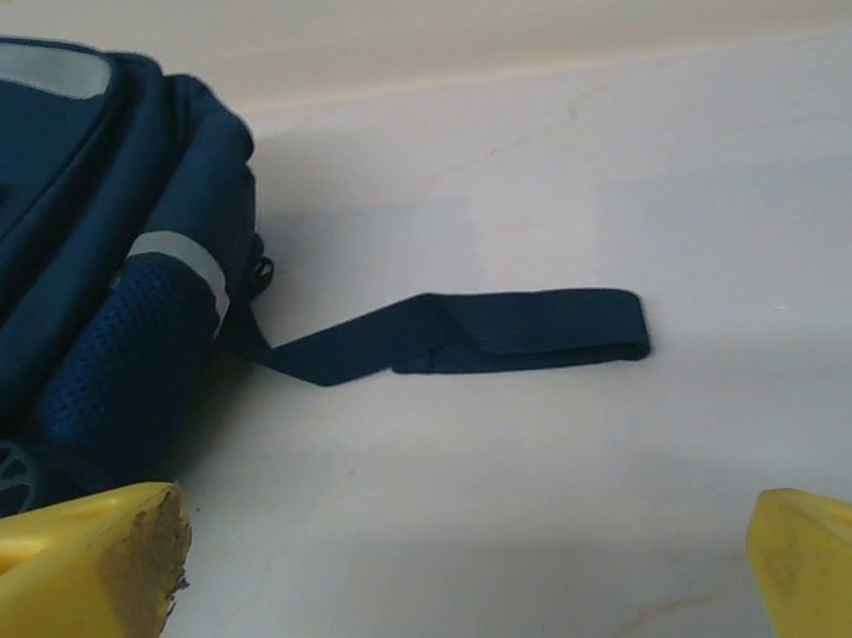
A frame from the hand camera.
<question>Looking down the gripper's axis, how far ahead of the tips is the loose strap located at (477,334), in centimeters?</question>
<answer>13.3</answer>
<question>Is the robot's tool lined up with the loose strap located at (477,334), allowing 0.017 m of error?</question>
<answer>No</answer>
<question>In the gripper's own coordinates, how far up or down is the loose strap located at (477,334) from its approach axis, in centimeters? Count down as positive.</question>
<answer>3.9</answer>
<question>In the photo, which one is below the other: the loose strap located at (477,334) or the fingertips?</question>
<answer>The fingertips</answer>
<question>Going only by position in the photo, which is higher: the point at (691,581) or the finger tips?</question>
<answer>The finger tips</answer>
